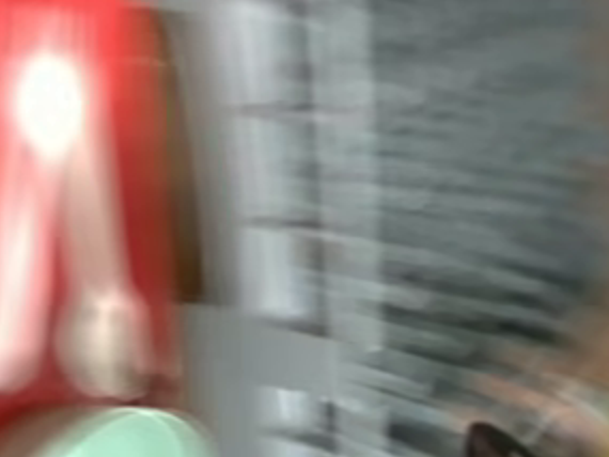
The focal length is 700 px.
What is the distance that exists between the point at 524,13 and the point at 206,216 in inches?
13.56

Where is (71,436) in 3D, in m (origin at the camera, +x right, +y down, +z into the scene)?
(-0.094, 0.084, 0.270)

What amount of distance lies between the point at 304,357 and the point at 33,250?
0.136 metres

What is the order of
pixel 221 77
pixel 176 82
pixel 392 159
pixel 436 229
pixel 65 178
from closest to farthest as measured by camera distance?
pixel 65 178
pixel 221 77
pixel 176 82
pixel 392 159
pixel 436 229

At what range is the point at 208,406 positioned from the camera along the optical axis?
38.5 centimetres

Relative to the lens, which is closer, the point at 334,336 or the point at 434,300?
the point at 334,336

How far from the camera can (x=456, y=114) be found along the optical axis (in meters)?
0.504

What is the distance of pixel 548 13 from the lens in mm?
591

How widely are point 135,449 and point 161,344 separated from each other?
0.172 ft

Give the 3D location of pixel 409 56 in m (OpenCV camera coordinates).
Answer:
(0.066, -0.111, 0.456)

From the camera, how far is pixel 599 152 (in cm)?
70.9

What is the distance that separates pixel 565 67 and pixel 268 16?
422 mm

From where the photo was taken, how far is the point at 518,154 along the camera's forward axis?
578mm

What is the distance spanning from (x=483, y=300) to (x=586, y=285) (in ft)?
0.549

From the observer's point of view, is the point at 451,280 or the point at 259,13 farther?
the point at 451,280

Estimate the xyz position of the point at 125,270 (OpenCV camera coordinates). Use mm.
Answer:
(-83, 19, 314)

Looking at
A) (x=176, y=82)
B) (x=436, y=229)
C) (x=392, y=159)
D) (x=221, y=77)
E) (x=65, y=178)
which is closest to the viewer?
(x=65, y=178)

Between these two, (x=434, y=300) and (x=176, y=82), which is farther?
(x=434, y=300)

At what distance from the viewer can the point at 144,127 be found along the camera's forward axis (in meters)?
0.313

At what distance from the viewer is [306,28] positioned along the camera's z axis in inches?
10.94

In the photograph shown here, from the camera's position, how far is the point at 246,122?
12.01 inches

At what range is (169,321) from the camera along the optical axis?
1.152ft

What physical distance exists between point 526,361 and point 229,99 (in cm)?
37.6
